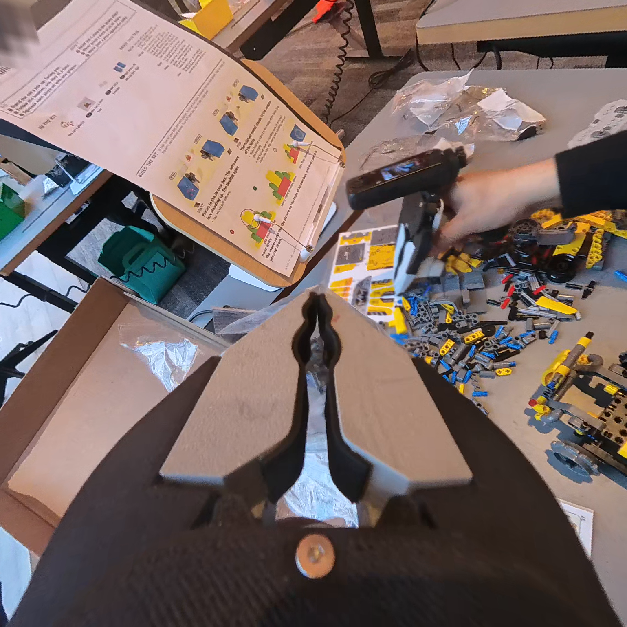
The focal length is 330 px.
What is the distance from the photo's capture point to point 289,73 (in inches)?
111.77

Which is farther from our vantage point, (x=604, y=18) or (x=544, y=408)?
(x=604, y=18)

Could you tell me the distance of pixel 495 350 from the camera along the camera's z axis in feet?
1.26

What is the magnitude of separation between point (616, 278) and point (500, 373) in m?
0.17

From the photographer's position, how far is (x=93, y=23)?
1.567ft

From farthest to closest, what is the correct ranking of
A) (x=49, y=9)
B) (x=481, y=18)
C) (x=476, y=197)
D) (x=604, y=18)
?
(x=481, y=18) > (x=604, y=18) > (x=49, y=9) > (x=476, y=197)

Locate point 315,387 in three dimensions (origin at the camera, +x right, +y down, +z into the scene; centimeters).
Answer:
(0.3, 9.9, 42.7)

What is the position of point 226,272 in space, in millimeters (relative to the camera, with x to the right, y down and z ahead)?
(-481, -218, 1839)

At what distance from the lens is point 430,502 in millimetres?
59

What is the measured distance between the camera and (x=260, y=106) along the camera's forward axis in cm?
54.1

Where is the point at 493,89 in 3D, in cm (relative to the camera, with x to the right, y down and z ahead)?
(33.5, -41.4, 62.5)

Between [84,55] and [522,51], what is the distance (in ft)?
2.43

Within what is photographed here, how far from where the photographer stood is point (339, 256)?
1.920ft

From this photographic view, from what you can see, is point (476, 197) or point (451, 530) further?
point (476, 197)

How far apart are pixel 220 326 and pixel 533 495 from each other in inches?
23.70

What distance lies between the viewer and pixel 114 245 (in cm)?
202.5

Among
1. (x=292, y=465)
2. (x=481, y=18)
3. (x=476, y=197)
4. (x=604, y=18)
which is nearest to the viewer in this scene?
(x=292, y=465)

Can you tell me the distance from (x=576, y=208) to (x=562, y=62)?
5.327ft

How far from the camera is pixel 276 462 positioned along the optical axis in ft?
0.22

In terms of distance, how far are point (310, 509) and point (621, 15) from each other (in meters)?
0.79

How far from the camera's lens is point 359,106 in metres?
2.11

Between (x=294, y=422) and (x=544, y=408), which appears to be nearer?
(x=294, y=422)

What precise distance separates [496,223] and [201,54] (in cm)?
49.3
